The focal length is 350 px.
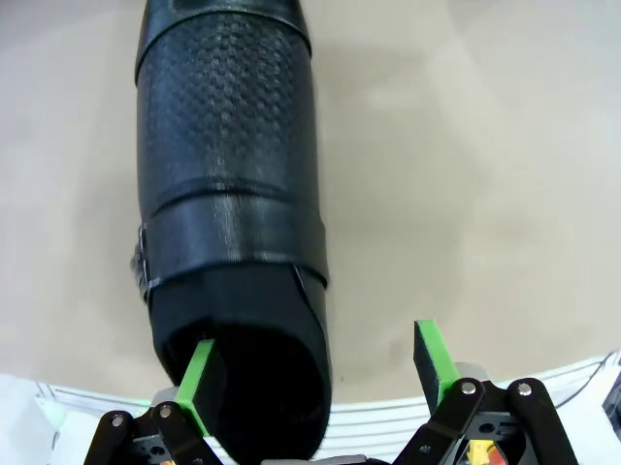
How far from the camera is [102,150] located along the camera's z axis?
0.571 feet

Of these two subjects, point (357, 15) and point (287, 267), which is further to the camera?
point (357, 15)

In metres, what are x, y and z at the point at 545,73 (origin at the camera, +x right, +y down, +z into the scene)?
(0.137, -0.098, 0.162)

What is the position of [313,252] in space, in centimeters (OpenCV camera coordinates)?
(-0.1, 0.5, 12.2)

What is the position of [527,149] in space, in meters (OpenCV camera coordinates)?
(0.126, -0.053, 0.180)

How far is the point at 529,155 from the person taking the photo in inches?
7.12

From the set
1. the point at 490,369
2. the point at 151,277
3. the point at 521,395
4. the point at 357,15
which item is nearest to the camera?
the point at 521,395

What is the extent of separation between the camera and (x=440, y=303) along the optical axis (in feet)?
0.710

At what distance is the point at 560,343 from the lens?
9.39 inches

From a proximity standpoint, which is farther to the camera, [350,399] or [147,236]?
[350,399]

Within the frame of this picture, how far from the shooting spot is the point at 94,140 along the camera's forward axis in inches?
6.76

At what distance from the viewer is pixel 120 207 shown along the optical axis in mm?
187

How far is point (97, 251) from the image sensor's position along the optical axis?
0.197 meters

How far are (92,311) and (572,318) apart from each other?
37.1 cm

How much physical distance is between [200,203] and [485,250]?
0.567 ft

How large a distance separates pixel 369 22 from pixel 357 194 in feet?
0.303

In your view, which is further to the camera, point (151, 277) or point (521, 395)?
point (151, 277)

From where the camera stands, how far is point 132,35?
151 millimetres

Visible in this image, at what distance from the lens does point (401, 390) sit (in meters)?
0.246

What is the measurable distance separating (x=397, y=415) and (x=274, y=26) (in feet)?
1.617

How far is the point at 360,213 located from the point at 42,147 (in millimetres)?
204

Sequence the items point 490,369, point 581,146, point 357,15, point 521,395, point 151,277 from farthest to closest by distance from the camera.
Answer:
1. point 490,369
2. point 581,146
3. point 357,15
4. point 151,277
5. point 521,395
